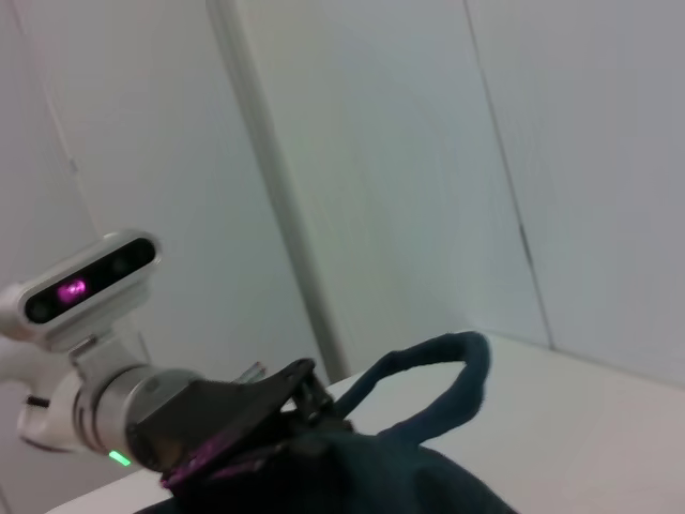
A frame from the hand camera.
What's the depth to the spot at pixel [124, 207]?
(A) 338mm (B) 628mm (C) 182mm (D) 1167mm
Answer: D
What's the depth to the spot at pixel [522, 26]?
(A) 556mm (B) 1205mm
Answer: A
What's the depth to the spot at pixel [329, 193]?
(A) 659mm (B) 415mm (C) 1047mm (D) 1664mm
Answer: C
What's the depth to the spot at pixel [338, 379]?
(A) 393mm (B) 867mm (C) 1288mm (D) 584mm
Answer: C
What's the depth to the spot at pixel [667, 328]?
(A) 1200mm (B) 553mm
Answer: B
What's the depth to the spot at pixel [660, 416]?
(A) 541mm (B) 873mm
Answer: A
